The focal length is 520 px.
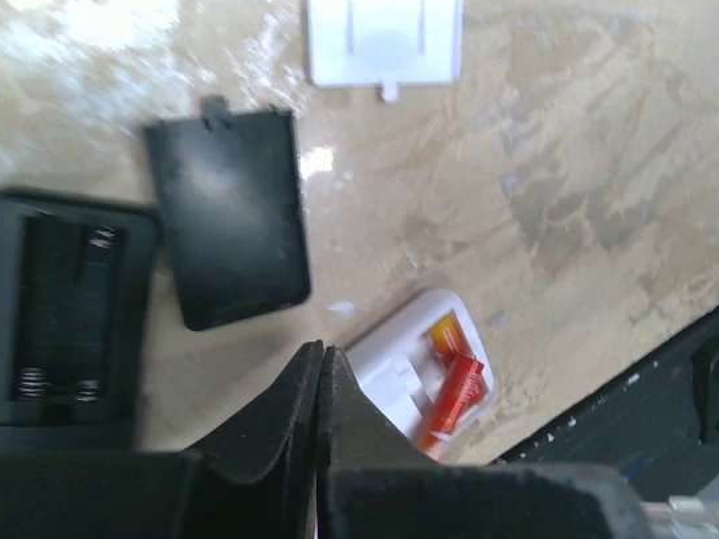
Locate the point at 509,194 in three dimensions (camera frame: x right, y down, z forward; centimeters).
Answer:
(5.4, -2.7, 18.9)

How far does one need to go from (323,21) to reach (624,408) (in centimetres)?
23.6

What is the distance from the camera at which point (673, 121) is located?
219mm

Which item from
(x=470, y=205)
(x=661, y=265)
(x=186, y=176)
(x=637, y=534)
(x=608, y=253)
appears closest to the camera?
(x=637, y=534)

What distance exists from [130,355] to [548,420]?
7.57 inches

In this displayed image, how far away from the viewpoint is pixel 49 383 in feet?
0.416

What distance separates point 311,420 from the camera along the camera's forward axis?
9.2 cm

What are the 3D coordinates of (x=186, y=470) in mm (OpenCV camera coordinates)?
(-11, 13, 34)

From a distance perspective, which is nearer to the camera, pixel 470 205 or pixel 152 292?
pixel 152 292

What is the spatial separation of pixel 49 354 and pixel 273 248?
0.063 metres

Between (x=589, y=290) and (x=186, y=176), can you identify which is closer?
(x=186, y=176)

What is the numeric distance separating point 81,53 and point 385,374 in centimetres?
12.1

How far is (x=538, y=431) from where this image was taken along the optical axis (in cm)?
24.2

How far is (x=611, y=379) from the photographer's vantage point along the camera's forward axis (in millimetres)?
258

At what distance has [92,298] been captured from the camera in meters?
0.127

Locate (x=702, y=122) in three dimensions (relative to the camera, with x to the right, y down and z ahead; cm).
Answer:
(15.1, -6.5, 22.8)

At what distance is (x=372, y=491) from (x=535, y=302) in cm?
19.5

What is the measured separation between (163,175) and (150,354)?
0.052 metres

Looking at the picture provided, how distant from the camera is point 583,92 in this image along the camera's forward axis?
7.49 inches

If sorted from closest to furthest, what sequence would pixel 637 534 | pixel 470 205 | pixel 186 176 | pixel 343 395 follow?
1. pixel 637 534
2. pixel 343 395
3. pixel 186 176
4. pixel 470 205

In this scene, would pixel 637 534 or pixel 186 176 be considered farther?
pixel 186 176

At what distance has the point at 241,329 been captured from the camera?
15.6 cm

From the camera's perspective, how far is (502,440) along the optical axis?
0.232m
